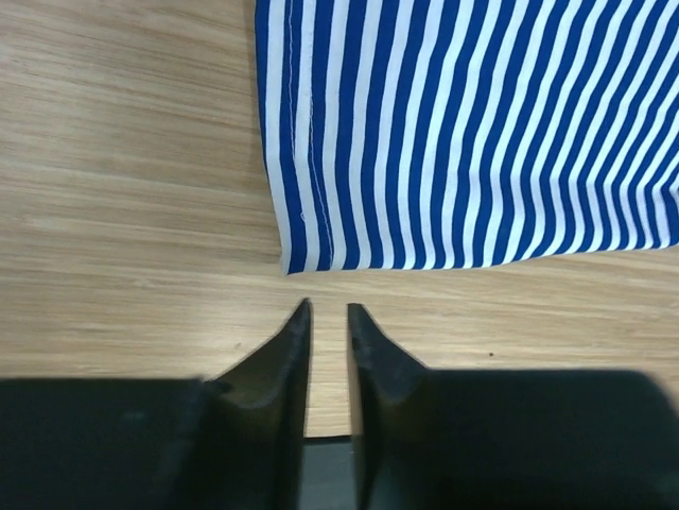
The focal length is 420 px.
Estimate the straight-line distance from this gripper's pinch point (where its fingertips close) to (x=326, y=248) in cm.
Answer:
2.4

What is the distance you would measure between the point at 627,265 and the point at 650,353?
90 mm

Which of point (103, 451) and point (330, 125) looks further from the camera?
point (330, 125)

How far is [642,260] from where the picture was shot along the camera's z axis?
21.1cm

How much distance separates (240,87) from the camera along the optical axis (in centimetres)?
12.6

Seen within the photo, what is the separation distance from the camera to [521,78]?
0.472 ft

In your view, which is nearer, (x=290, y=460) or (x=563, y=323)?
(x=290, y=460)

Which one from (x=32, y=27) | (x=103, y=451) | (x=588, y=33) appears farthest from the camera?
(x=588, y=33)

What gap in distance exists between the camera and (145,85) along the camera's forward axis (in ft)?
0.394

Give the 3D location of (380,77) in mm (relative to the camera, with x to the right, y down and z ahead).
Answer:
(13, -58, 133)

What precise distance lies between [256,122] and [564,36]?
0.352 ft

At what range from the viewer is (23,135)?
12.0cm

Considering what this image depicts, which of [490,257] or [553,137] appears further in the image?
[490,257]

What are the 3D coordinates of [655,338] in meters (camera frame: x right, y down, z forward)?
(0.193, 0.050, 0.252)

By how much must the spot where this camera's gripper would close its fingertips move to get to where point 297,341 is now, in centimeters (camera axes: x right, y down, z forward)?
(-0.7, 0.2, -4.8)

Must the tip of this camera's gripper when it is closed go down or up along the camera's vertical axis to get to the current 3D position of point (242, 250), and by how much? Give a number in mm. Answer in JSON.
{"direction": "up", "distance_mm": 21}

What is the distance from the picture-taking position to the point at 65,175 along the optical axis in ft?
0.421

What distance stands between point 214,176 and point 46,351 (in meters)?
0.099

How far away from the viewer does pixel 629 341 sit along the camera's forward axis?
0.815 ft

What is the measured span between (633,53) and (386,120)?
0.306 feet

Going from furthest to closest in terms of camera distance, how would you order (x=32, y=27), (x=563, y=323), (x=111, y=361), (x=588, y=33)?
(x=563, y=323) → (x=111, y=361) → (x=588, y=33) → (x=32, y=27)

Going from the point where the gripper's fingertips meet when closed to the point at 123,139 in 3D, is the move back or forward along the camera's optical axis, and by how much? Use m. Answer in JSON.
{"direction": "back", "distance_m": 0.023}

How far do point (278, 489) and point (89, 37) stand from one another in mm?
121

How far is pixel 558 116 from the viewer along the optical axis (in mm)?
155

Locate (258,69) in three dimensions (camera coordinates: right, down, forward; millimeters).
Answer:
(-25, -56, 124)

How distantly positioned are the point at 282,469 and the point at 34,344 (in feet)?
0.479

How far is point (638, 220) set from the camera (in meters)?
0.189
